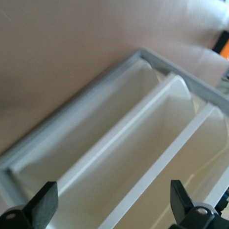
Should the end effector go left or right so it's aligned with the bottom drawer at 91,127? left
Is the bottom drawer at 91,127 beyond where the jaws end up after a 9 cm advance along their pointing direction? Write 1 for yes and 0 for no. 1
